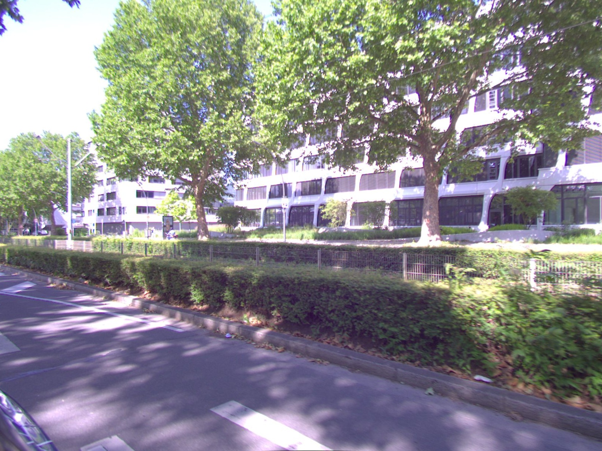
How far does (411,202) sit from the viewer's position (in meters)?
43.8

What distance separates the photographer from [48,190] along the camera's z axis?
68.1 metres

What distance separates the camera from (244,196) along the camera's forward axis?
64303 millimetres

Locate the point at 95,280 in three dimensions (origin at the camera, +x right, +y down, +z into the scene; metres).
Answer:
(-5.75, 1.49, 10.68)

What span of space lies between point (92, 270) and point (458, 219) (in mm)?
36961

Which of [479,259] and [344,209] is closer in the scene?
[479,259]

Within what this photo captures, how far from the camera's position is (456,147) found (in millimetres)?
21662

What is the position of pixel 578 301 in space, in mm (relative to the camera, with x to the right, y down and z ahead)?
(5315, 1411, 7037)

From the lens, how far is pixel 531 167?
3505cm

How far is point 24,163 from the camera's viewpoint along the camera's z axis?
2676 inches

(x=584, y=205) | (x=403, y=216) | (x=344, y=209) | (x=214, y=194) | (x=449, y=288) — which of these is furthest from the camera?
(x=403, y=216)

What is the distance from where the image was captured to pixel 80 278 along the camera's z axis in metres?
11.0

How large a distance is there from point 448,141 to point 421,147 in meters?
2.33

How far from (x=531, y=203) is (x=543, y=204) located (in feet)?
3.81

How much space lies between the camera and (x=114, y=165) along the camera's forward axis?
3376cm

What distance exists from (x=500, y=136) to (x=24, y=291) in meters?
24.8

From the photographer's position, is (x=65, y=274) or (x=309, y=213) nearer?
(x=65, y=274)

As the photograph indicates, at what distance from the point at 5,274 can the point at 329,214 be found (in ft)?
98.6

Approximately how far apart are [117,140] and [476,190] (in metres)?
34.6

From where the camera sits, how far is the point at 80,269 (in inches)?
430

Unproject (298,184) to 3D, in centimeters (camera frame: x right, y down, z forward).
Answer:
(-25, -590, 5592)

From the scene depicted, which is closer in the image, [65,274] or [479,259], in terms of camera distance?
[479,259]

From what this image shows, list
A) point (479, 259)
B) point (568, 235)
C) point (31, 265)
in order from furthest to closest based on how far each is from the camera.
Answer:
1. point (568, 235)
2. point (31, 265)
3. point (479, 259)
